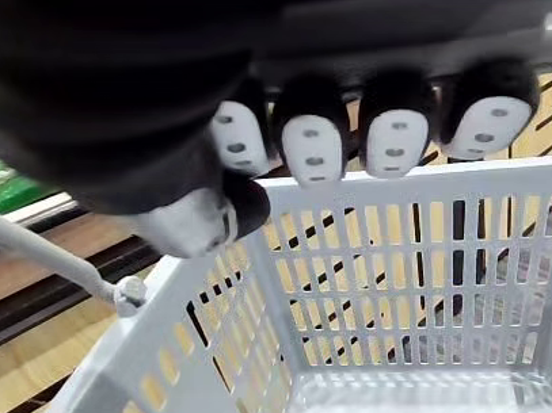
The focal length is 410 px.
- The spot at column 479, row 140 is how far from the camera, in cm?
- 8.7 centimetres.
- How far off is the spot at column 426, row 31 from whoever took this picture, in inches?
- 2.7 inches.
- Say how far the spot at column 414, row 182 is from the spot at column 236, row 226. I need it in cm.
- 19.3 centimetres.
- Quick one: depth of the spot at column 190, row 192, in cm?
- 8.8 centimetres.
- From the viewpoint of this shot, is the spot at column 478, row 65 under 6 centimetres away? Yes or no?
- No.
